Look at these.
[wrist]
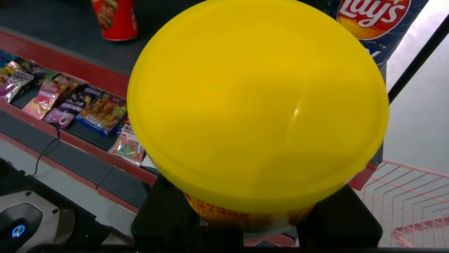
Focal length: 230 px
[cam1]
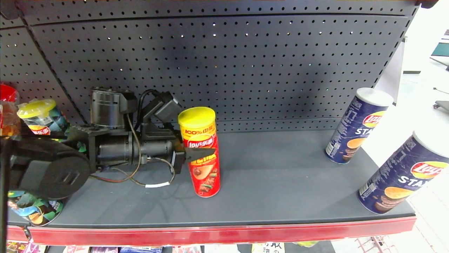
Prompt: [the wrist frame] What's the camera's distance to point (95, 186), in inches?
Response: Approx. 45.1 inches

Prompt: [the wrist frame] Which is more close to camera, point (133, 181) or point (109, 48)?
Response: Point (109, 48)

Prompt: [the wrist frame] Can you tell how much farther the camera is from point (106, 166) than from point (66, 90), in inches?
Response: Approx. 10.4 inches

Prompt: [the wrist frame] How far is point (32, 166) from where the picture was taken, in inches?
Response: Approx. 50.5 inches

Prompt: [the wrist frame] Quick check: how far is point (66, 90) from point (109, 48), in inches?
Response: Approx. 25.4 inches

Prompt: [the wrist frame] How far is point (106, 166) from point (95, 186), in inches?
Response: Approx. 4.1 inches

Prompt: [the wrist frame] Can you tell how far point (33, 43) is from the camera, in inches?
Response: Approx. 17.3 inches

